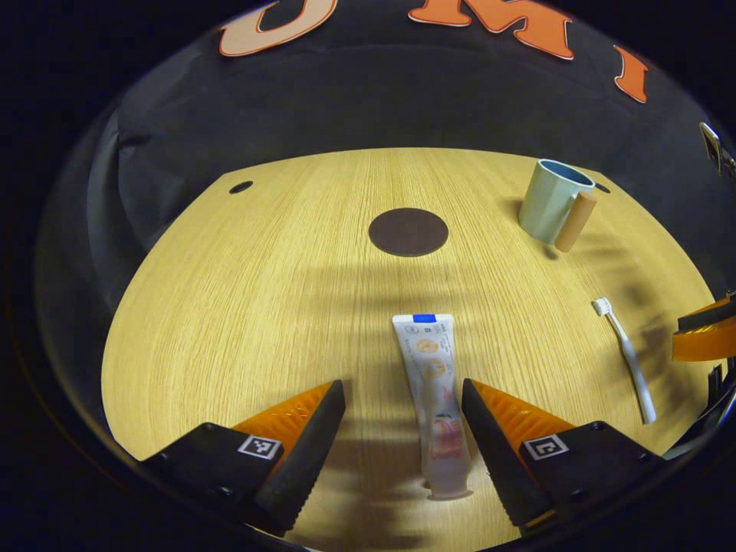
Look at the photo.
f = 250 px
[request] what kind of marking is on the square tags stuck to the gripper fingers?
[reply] a black and white square code pattern
[request] In terms of distance to the camera, which is greater: the white toothpaste tube at pixel <433, 399> or the tabletop at pixel <236, 307>?
[reply] The tabletop lies farther out.
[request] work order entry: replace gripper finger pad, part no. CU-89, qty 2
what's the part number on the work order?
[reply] the part number is CU-89.
[request] The coaster at pixel <409, 231> is how far from the camera? [m]
[reply] 0.27 m or so.
[request] For this image, determine the depth of the spot at pixel <321, 215>. [m]
[reply] Its depth is about 0.31 m.
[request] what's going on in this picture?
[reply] a gripper with black and orange fingers is reaching toward a white tube on a wooden table, with a mug, a toothbrush and a dark round disc also on it.
